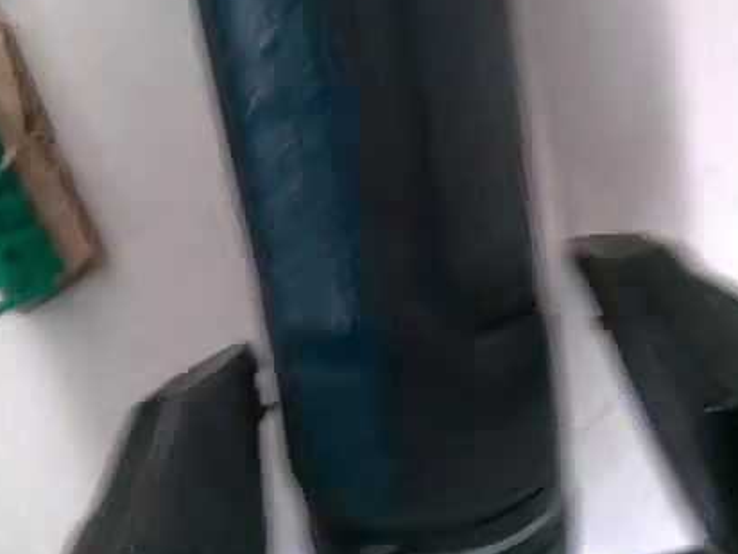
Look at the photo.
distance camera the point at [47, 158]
approx. 0.115 m
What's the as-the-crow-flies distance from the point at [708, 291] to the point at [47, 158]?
approx. 0.101 m
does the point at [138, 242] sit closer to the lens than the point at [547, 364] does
no
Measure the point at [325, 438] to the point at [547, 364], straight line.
approx. 0.031 m
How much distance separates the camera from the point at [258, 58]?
approx. 0.080 m
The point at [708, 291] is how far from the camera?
approx. 0.081 m
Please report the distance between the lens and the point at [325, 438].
approx. 0.089 m
